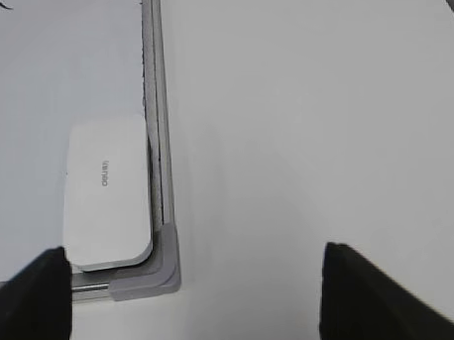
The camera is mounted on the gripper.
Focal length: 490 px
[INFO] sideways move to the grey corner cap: left: 2.1 cm
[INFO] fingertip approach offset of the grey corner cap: 17.8 cm
